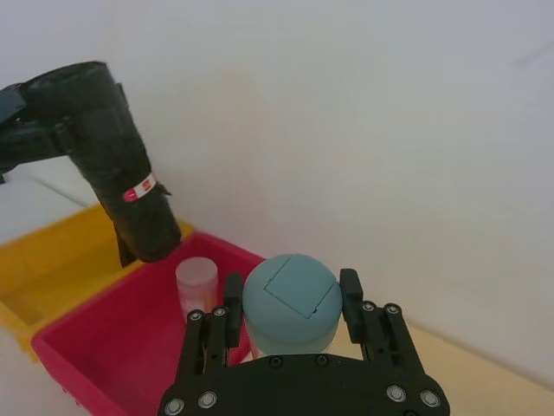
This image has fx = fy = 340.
[INFO] estimated depth of the pale lid near (195, 282): 0.391 metres.
[INFO] distance camera to the rounded grey-blue lid near (291, 304): 0.153 metres.
[INFO] estimated depth of the red plastic bin near (86, 347): 0.377 metres.
[INFO] the plain white wall near (363, 121) camera depth: 0.315 metres.
[INFO] the point at (530, 260) observed depth: 0.284 metres.
[INFO] far object the yellow plastic bin near (48, 268) vs the point at (68, 315): The yellow plastic bin near (48, 268).
